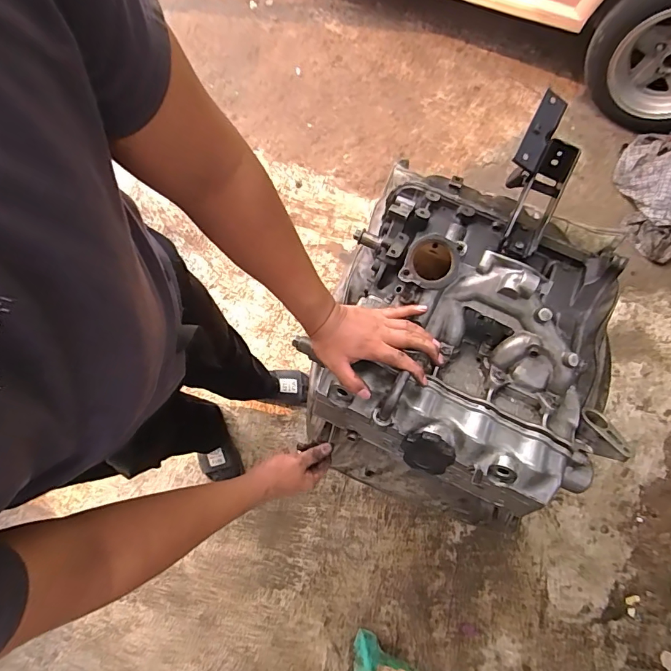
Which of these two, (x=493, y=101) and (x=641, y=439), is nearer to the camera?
(x=641, y=439)

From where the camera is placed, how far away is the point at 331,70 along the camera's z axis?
1.653 meters

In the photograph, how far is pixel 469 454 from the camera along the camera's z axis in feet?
1.652

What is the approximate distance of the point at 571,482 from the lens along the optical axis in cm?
53.6

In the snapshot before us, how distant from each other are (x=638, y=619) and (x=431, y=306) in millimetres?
1183

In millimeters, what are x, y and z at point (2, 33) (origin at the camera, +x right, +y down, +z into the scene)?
(-128, -116, 177)

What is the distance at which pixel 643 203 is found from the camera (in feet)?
4.587

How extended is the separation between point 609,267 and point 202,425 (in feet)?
2.982

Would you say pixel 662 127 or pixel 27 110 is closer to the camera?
pixel 27 110

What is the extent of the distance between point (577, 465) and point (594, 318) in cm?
35.7

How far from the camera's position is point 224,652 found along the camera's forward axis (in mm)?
1104

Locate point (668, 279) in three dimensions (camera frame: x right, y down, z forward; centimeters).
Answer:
(108.4, -18.1, 137.4)

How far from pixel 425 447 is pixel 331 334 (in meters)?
0.173

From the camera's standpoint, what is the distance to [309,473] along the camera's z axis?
0.589 meters

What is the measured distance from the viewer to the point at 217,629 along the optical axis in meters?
1.123

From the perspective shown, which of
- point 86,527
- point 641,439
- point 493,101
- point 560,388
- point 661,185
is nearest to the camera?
point 86,527

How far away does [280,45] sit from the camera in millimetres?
1709

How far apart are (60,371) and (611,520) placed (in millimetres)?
1403

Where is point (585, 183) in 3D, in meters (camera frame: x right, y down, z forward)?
(0.869, -0.524, 1.493)

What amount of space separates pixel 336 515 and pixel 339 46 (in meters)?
1.665

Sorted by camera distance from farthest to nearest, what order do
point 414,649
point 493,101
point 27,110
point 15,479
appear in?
point 493,101 → point 414,649 → point 15,479 → point 27,110

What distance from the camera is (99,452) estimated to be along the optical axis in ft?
1.245

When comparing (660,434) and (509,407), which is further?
(660,434)
